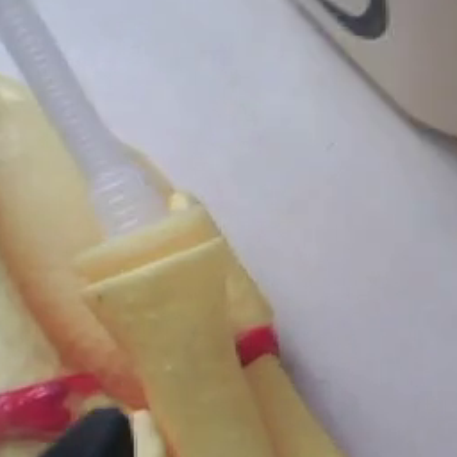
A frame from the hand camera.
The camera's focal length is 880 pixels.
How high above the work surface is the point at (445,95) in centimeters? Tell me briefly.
The point at (445,95) is 3.4 cm above the work surface.
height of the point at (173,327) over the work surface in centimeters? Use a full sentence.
Relative to the work surface, the height of the point at (173,327) is 8.9 cm.
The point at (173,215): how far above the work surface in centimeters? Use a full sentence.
Relative to the work surface, the height of the point at (173,215) is 9.8 cm.
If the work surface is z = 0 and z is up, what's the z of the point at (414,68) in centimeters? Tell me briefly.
The point at (414,68) is 3.8 cm above the work surface.
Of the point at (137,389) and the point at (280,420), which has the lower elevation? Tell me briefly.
The one that's lower is the point at (280,420).
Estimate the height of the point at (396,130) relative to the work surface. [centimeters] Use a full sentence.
Relative to the work surface, the height of the point at (396,130) is 0.0 cm.
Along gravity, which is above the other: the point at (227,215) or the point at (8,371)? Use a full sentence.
Of the point at (227,215) and the point at (8,371), the point at (8,371) is higher.
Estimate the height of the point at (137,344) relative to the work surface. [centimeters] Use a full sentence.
Relative to the work surface, the height of the point at (137,344) is 8.5 cm.
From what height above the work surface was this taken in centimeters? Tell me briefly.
The lens's height over the work surface is 29.4 cm.
